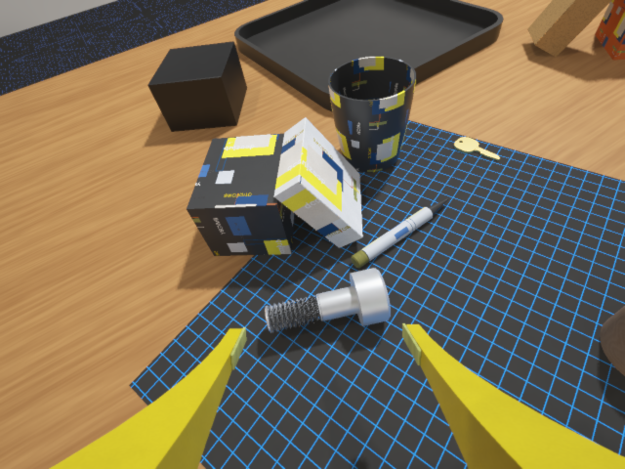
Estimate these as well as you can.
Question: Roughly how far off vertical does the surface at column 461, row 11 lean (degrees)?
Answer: 0

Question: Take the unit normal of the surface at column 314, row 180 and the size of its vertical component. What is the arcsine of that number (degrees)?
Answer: 34

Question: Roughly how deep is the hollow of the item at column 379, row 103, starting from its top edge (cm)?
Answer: 8

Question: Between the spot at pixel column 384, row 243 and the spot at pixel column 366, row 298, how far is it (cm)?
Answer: 7

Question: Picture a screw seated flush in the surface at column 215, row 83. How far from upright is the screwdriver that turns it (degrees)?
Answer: 90

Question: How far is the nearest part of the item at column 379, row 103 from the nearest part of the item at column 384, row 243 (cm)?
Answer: 7

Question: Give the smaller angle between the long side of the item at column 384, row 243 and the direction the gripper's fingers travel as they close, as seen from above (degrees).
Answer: 34

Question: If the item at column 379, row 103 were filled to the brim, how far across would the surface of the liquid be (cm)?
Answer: 7

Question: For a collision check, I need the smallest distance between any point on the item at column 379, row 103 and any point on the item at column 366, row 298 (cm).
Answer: 13

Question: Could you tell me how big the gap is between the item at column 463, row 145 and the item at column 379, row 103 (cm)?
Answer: 6

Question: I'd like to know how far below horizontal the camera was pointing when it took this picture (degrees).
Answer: 51

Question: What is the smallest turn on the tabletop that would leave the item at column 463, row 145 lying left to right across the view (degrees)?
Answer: 48

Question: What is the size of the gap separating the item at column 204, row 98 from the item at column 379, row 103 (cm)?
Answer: 14

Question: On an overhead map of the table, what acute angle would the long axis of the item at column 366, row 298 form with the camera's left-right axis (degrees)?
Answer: 10

